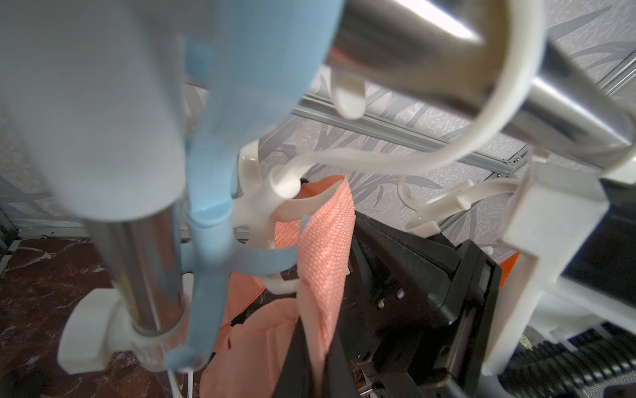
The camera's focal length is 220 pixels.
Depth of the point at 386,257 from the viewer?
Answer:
0.144 m.
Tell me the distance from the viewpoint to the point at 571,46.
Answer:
0.468 m.
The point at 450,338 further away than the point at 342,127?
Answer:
No.
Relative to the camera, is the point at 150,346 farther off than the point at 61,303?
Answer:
No.
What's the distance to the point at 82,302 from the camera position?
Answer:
0.100 m.
